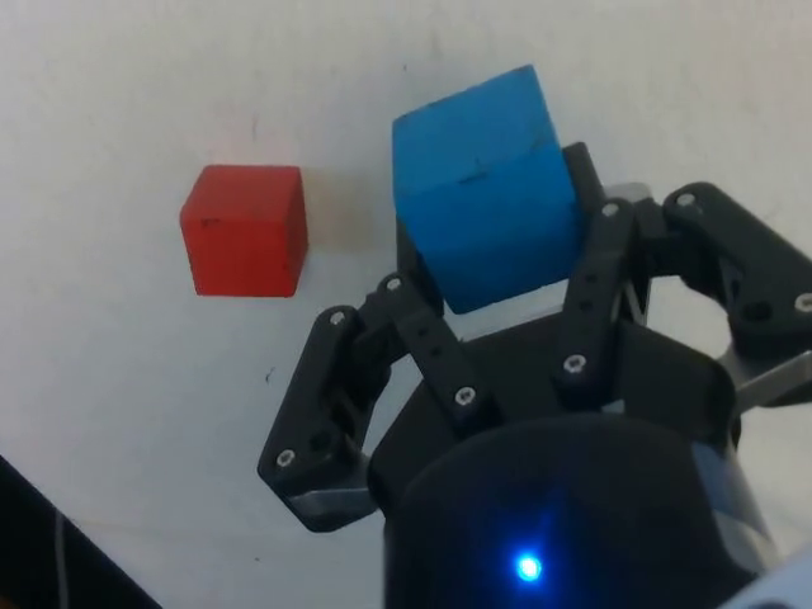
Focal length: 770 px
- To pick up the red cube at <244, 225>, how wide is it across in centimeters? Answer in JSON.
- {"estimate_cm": 6.5}
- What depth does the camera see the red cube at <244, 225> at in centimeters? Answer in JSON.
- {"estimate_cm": 36.3}
